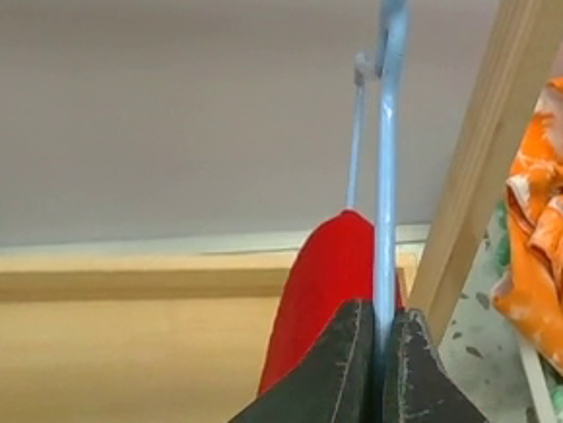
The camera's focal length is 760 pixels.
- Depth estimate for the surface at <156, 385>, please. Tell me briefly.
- It's roughly 662 millimetres from the lens.
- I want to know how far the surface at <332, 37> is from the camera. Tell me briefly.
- About 609 millimetres.
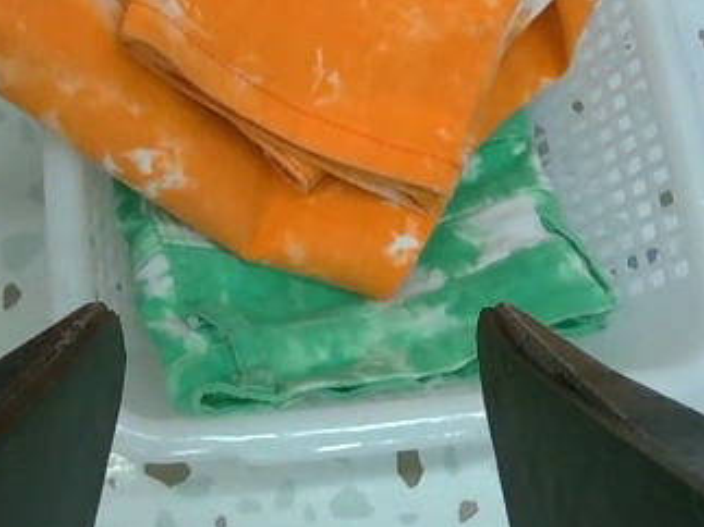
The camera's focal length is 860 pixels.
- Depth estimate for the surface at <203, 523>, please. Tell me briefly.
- It's roughly 388 millimetres from the lens.
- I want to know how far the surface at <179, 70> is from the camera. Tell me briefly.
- About 306 millimetres.
